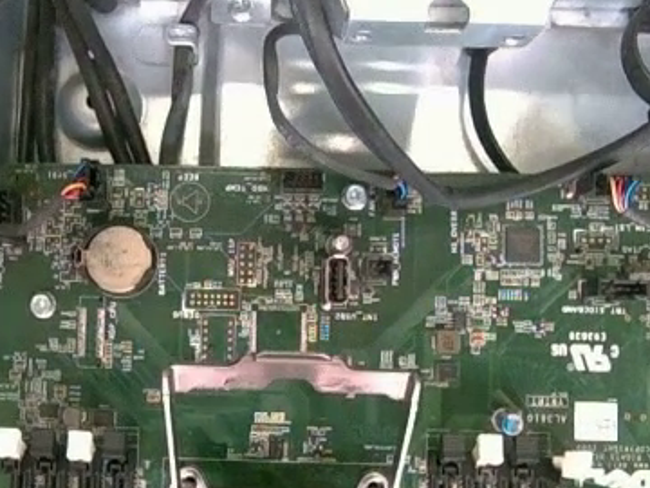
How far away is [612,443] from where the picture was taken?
0.220 m

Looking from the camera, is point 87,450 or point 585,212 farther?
point 585,212

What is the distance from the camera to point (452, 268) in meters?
0.224

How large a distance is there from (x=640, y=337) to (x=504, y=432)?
0.053m

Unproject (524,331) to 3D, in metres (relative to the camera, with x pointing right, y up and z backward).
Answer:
(0.060, -0.027, -0.223)

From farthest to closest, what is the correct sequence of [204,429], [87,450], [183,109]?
[183,109]
[204,429]
[87,450]

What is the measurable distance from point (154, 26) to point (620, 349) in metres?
0.183

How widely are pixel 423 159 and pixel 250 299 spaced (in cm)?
7.4

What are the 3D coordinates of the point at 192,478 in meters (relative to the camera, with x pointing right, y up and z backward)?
(-0.040, -0.070, -0.208)

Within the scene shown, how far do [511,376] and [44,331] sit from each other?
143 mm

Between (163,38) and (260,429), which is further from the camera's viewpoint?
(163,38)

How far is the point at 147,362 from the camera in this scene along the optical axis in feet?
0.694

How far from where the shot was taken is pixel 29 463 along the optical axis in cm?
19.7

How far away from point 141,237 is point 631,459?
6.34 inches

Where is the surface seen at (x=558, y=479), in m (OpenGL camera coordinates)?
(0.066, -0.067, -0.205)

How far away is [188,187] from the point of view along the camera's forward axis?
0.723 feet

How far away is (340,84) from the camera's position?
6.55 inches

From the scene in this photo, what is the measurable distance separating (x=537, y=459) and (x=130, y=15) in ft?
0.625

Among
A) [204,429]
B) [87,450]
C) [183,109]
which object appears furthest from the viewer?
[183,109]

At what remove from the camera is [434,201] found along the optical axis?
20.9 centimetres

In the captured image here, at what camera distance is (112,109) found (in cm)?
23.2

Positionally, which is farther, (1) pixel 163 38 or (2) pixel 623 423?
(1) pixel 163 38

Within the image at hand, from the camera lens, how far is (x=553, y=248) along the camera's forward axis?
0.746 ft
